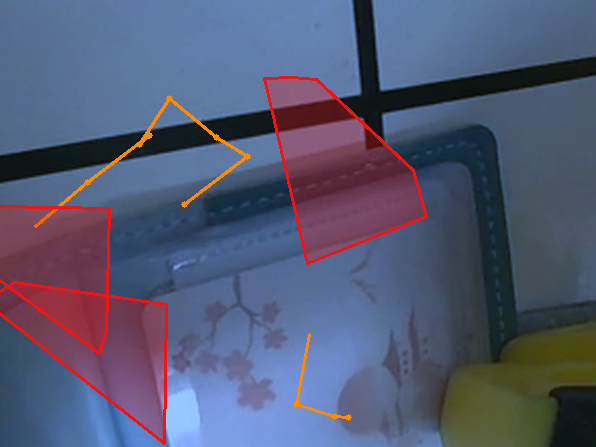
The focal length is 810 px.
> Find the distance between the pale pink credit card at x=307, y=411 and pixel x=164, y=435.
approximately 26 millimetres
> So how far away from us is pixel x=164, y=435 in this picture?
approximately 129 millimetres
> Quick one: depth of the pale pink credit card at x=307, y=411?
approximately 141 millimetres
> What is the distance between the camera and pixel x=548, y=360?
approximately 149 millimetres
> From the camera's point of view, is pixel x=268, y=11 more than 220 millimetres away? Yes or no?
no
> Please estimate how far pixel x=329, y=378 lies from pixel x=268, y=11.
approximately 63 millimetres
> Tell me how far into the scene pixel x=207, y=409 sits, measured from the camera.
approximately 132 millimetres
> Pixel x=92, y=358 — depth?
approximately 123 millimetres
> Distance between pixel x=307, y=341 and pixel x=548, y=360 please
approximately 46 millimetres
